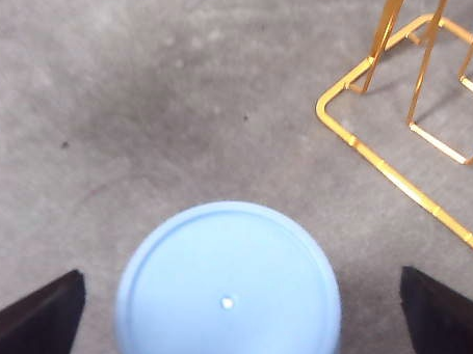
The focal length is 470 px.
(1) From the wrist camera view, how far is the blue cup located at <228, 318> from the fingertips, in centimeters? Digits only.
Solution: 1.1
